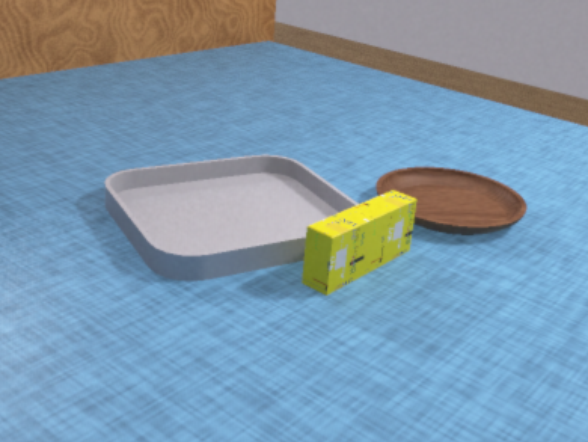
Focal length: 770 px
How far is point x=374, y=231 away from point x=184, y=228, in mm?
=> 160mm
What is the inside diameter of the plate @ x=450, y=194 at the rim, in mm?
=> 131mm
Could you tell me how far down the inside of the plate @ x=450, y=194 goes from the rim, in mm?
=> 13mm
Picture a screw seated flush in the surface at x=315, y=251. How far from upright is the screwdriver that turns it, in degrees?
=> 90 degrees
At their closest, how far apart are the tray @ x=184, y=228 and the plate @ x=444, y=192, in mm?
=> 31mm
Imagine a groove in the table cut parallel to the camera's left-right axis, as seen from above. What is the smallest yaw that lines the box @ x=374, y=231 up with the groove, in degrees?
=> 48 degrees
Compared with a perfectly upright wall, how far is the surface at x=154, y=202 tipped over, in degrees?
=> 90 degrees
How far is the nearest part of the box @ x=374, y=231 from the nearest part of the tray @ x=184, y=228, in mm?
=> 7mm
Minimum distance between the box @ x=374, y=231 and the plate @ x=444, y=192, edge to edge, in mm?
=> 29mm
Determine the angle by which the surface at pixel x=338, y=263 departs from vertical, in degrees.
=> 0 degrees
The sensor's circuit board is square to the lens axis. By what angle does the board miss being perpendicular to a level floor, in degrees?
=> 25 degrees
